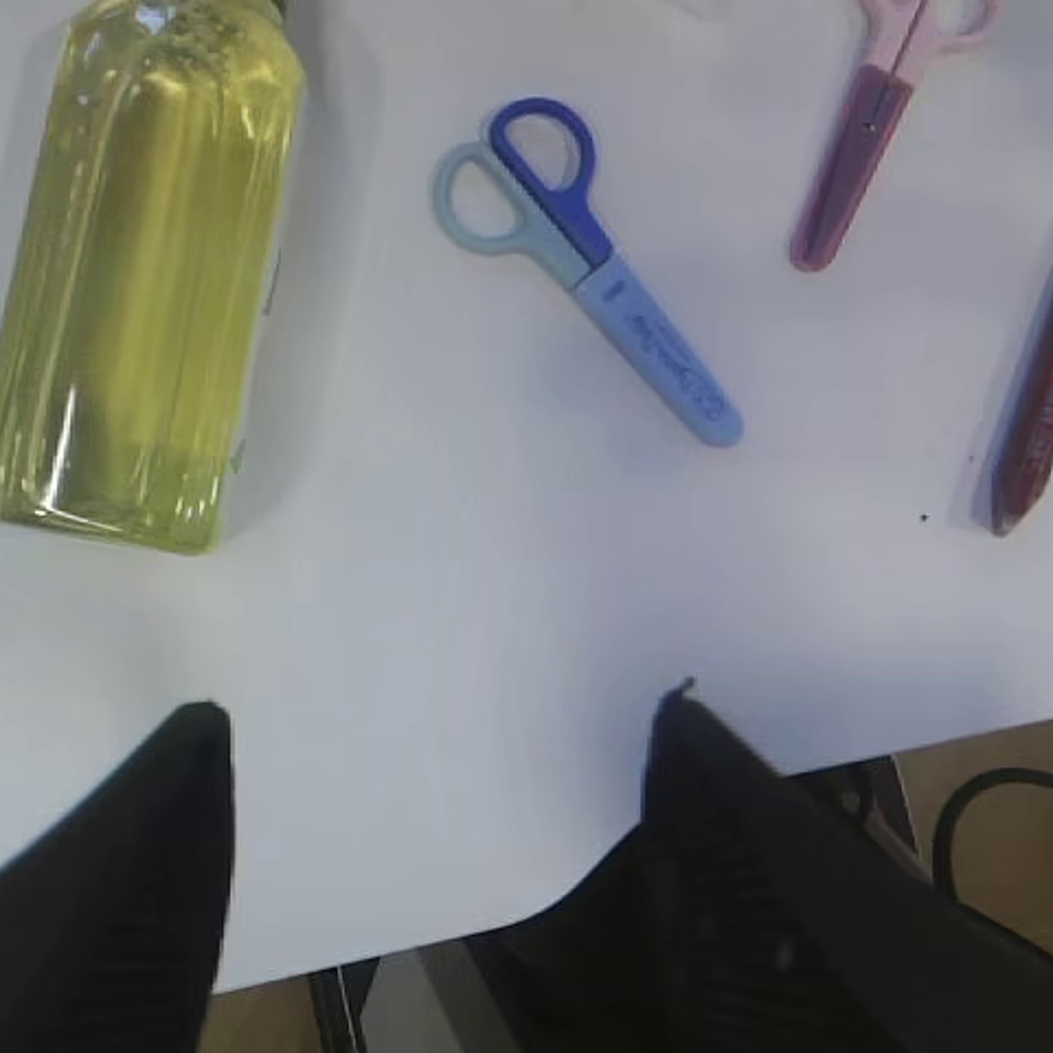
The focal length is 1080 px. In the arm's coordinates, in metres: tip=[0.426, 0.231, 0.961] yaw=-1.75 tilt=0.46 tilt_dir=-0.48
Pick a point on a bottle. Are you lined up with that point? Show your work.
Bottle: pixel (148, 273)
Going straight down, the gripper lands at: (332, 646)
Error right in the picture ~ -0.049 m
Error up in the picture ~ 0.092 m
Picture right, in the arm's axes = (cos(yaw), sin(yaw)) = (cos(-1.75), sin(-1.75)) = (-0.178, -0.984)
Picture up, in the arm's axes = (-sin(yaw), cos(yaw)) = (0.984, -0.178)
Move = error right * picture right + error up * picture up = -0.049 * (-0.178, -0.984) + 0.092 * (0.984, -0.178) = (0.099, 0.032) m
Target = tip + move = (0.426, 0.231) + (0.099, 0.032) = (0.525, 0.263) m
Distance to move = sqrt(0.099**2 + 0.032**2) = 0.104 m
Lined up (within 0.02 m)? 0.104 >= 0.02, so no
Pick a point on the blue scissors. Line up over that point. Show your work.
Blue scissors: pixel (586, 264)
Going straight down, the gripper lands at: (332, 646)
Error right in the picture ~ 0.074 m
Error up in the picture ~ 0.114 m
Picture right, in the arm's axes = (cos(yaw), sin(yaw)) = (cos(-1.75), sin(-1.75)) = (-0.178, -0.984)
Picture up, in the arm's axes = (-sin(yaw), cos(yaw)) = (0.984, -0.178)
Move = error right * picture right + error up * picture up = 0.074 * (-0.178, -0.984) + 0.114 * (0.984, -0.178) = (0.099, -0.093) m
Target = tip + move = (0.426, 0.231) + (0.099, -0.093) = (0.525, 0.138) m
Distance to move = sqrt(0.099**2 + (-0.093)**2) = 0.136 m
Already lined up (within 0.02 m)? 0.136 >= 0.02, so no
